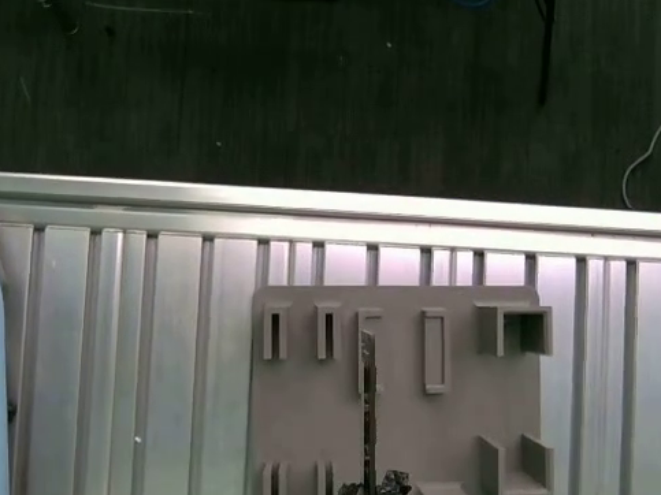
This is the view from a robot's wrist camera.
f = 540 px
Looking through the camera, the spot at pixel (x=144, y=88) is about 1217 mm away.
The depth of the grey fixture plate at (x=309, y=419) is 375 mm.
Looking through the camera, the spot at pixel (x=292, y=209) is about 396 mm away.
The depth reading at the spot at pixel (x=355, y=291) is 386 mm.
